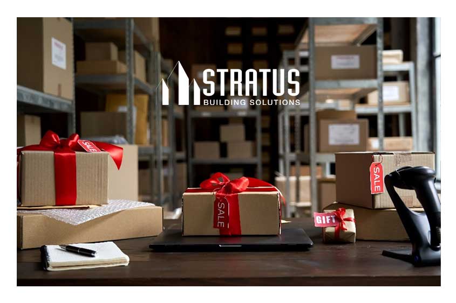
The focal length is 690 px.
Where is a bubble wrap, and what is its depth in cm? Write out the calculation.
Position in the image: (88, 212)
Edge pixels: (17, 211), (152, 204)
Size in pixels = sqrt((152 - 17)**2 + (211 - 204)**2) = 135 px
Actual size ~ 28.5 cm
Distance = focal length * actual size / size in pixels = 690 * 28.5 / 135 = 145.7 cm
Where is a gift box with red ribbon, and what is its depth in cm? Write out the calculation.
Position in the image: (65, 171)
Edge pixels: (17, 178), (121, 163)
Size in pixels = sqrt((121 - 17)**2 + (178 - 163)**2) = 105 px
Actual size ~ 22.5 cm
Distance = focal length * actual size / size in pixels = 690 * 22.5 / 105 = 147.9 cm
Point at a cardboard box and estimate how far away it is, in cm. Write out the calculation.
Position in the image: (89, 230)
Edge pixels: (18, 234), (162, 221)
Size in pixels = sqrt((162 - 18)**2 + (234 - 221)**2) = 145 px
Actual size ~ 30.7 cm
Distance = focal length * actual size / size in pixels = 690 * 30.7 / 145 = 146.1 cm
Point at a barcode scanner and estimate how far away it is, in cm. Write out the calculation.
Position in the image: (414, 220)
Edge pixels: (410, 166), (423, 265)
Size in pixels = sqrt((423 - 410)**2 + (265 - 166)**2) = 100 px
Actual size ~ 18.5 cm
Distance = focal length * actual size / size in pixels = 690 * 18.5 / 100 = 127.7 cm
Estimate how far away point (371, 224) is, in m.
1.469
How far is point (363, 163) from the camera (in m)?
1.471
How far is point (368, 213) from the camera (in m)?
1.470
